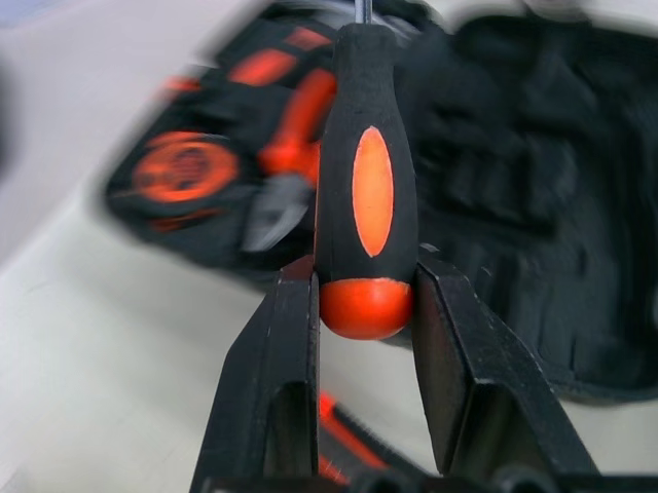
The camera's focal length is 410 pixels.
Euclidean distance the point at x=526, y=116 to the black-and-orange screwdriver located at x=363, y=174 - 187 mm
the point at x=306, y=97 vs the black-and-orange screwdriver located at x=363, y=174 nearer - the black-and-orange screwdriver located at x=363, y=174
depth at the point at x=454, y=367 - 64 mm
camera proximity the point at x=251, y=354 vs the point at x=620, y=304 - the point at x=251, y=354
